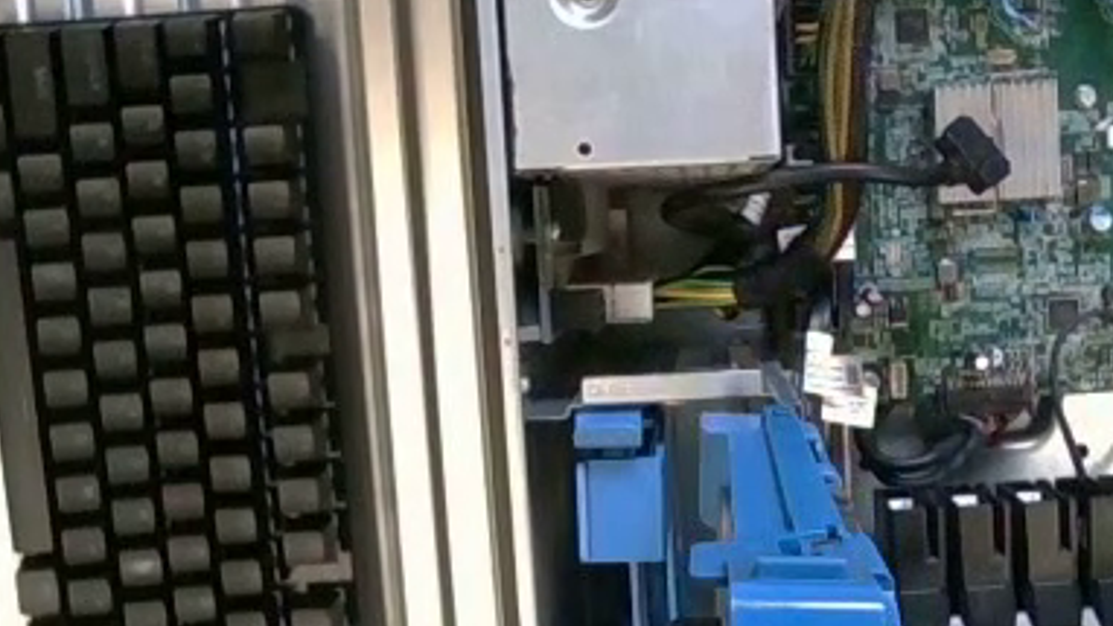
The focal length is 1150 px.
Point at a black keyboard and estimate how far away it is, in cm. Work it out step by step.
Pixel: (141, 147)
Edge pixels: (8, 475), (335, 437)
Size in the image = sqrt((335 - 8)^2 + (475 - 437)^2) = 329 px
True size: about 12.0 cm
Distance from the camera = focal length * true size / size in the image = 1150 * 12.0 / 329 = 41.9 cm
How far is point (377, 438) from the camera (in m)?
0.439
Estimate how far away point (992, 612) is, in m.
0.353
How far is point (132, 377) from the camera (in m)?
0.413
